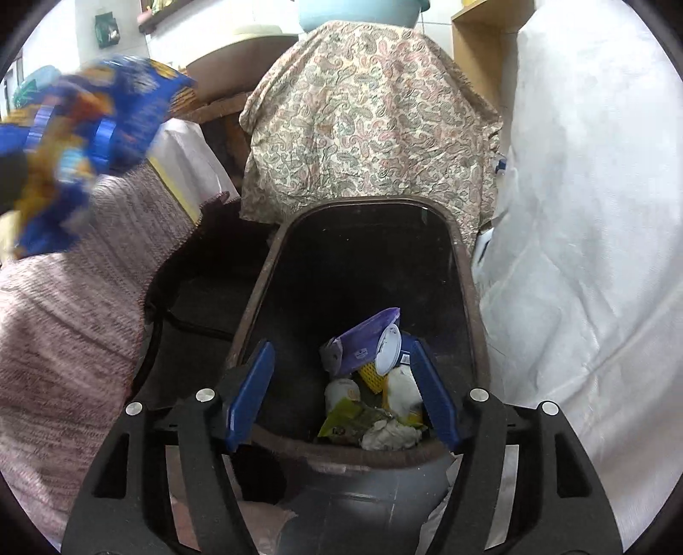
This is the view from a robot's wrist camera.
<question>Quick one: depth of point (320, 53)? I need it in meters.</question>
<answer>Approximately 0.36 m.</answer>
<question>Is it the crumpled whitish wad seen at (389, 436) or the purple wrapper seen at (363, 337) that's farther from the camera?</question>
<answer>The purple wrapper.</answer>
<question>Roughly how far is point (320, 53) from the bin seen at (465, 273) in the actual scene? I need it in meters.</question>
<answer>Approximately 0.46 m.</answer>
<question>Is the bin seen at (465, 273) nearer the camera than point (512, 282) is?</question>
<answer>Yes.</answer>
<question>Which one's nearer, point (457, 439) or point (258, 91)?</question>
<answer>Point (457, 439).</answer>
<question>Find the distance between point (402, 100) and the camera. I need it in meters.</question>
<answer>Approximately 0.40 m.</answer>
<question>the depth at point (363, 359)? I need it in meters.</question>
<answer>Approximately 0.43 m.</answer>
<question>Estimate how far from the lens point (154, 281) is. I need it in meters.</question>
<answer>Approximately 0.19 m.</answer>
